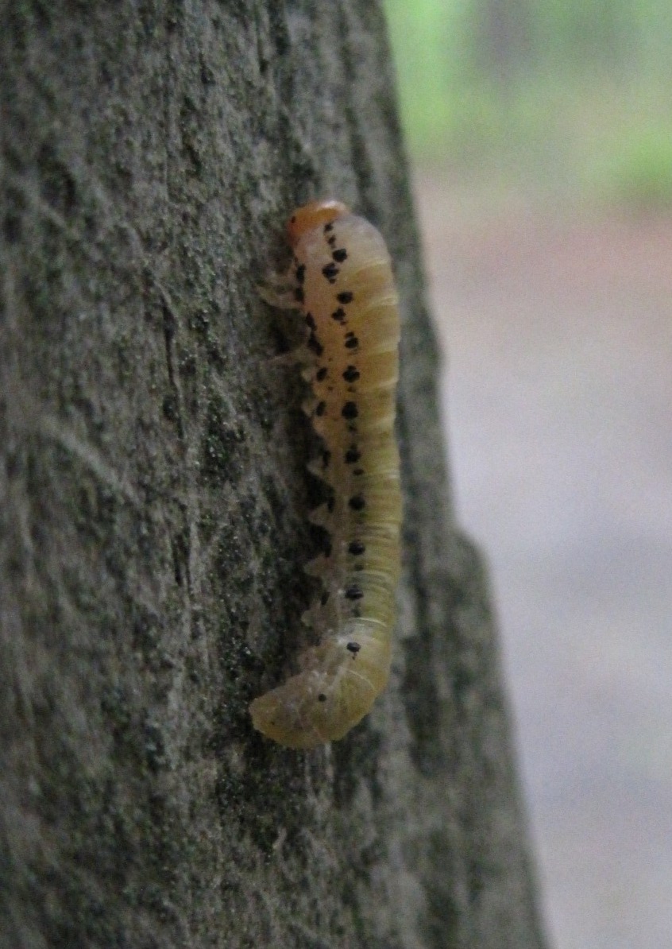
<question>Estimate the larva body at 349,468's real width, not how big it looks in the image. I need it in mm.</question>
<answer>I'd put it at 4 mm.</answer>
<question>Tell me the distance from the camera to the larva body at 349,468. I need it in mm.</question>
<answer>It's about 63 mm away.</answer>
